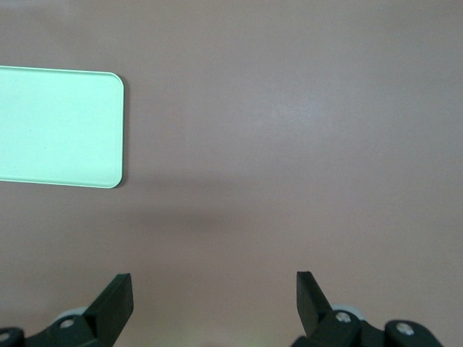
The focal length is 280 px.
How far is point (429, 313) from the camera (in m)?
0.67
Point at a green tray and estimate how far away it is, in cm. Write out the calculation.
Pixel: (61, 116)
Edge pixels: (59, 184), (62, 70)
Span in the image = sqrt((62 - 59)^2 + (184 - 70)^2) = 114 px
True span: about 26.4 cm
Distance = focal length * true span / span in the image = 280 * 26.4 / 114 = 64.8 cm
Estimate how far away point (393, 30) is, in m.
0.60
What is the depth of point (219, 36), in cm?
61.6
